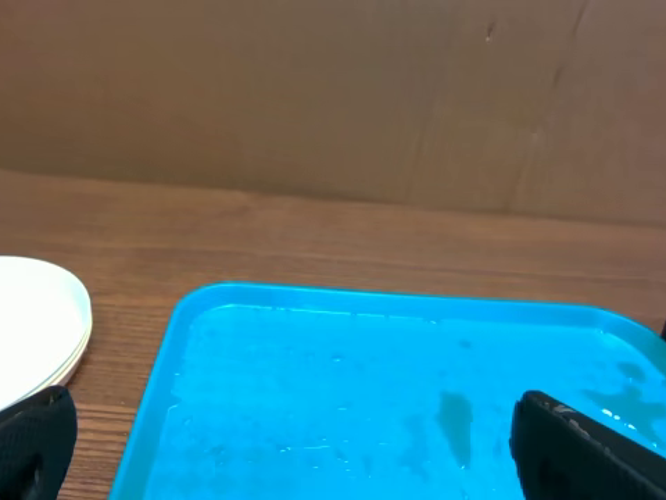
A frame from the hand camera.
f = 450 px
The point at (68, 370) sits 28 cm from the camera.
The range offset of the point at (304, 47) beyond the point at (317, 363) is 19 cm.
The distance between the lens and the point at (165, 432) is 27 cm.
